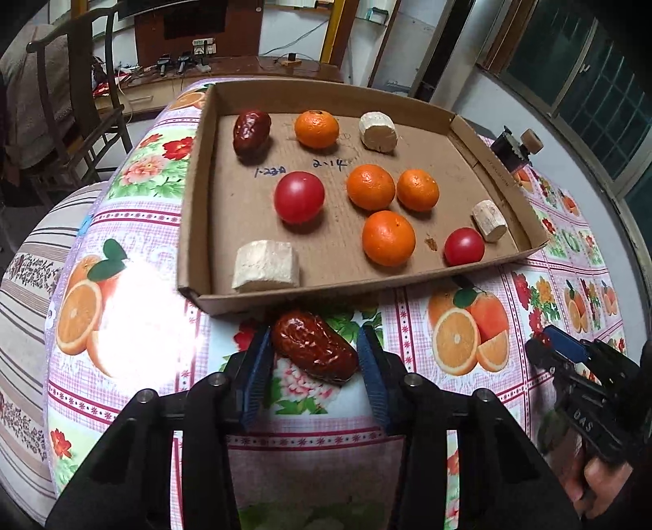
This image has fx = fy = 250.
Looking at this photo, would you say the spot at pixel (398, 168) is nearer to the camera than the table located at (143, 326)? Answer yes or no.

no

Would you say the big wrinkled date located at (316, 357) or the spot at pixel (117, 156) is farther from the camera?

That's the spot at pixel (117, 156).

Which is nearest the camera out of the cardboard box located at (192, 192) and the spot at pixel (438, 321)?

Going with the cardboard box located at (192, 192).

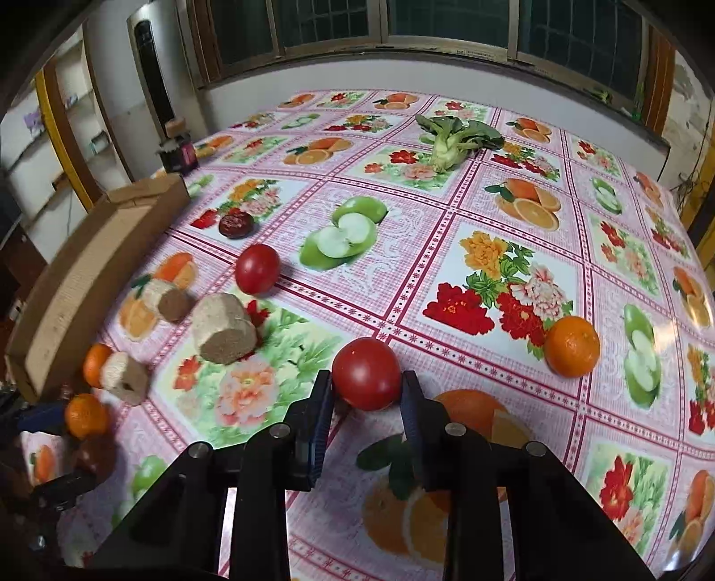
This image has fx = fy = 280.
Looking at this photo, would you say the spot at pixel (383, 537) is nearer to the camera than the green vegetable located at (452, 138)? Answer yes or no.

yes

Would you say the dark date located at (235, 224) or the lone orange located at (571, 345) is farther from the camera?

That's the dark date.

Which is nearest the camera out of the red tomato located at (367, 379) and the small jar located at (178, 154)?

Going with the red tomato.

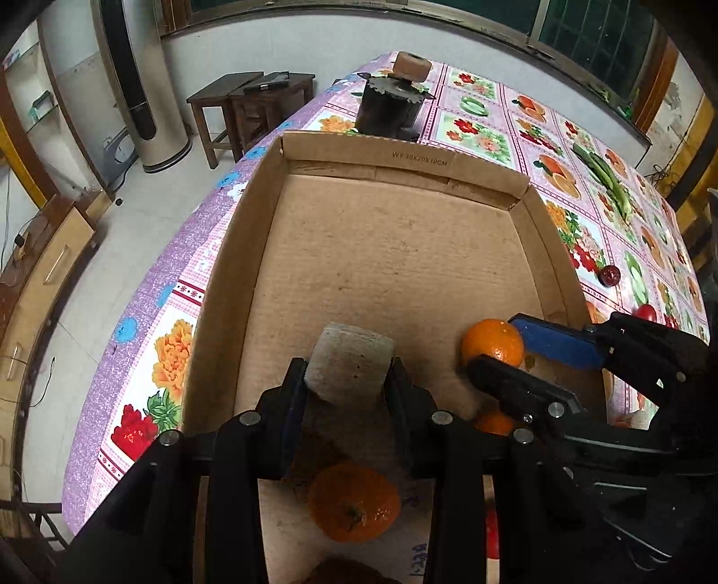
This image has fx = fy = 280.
Looking at this photo, would you say the pale grey-brown cut chunk located at (350, 368) is nearer to the camera than the cardboard box located at (404, 156)? Answer yes or no.

yes

Would you say the spot at pixel (229, 159) or the spot at pixel (271, 115) is farther from the camera?

That's the spot at pixel (229, 159).

Which is nearest the camera out of the spot at pixel (163, 149) and the spot at pixel (266, 381)?

Going with the spot at pixel (266, 381).

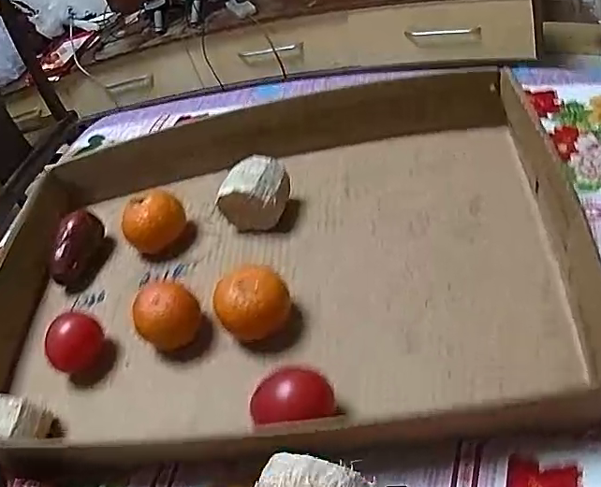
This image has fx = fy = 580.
Looking at this photo, would you say the spot at pixel (410, 440) is nearer to the camera than the spot at pixel (252, 323)? Answer yes or no.

yes

Would you say the tray located at (569, 237) or the spot at pixel (155, 160) is farther from the camera?

That's the spot at pixel (155, 160).

Which is nearest the camera out of the spot at pixel (384, 144) and the spot at pixel (120, 409)?

Going with the spot at pixel (120, 409).

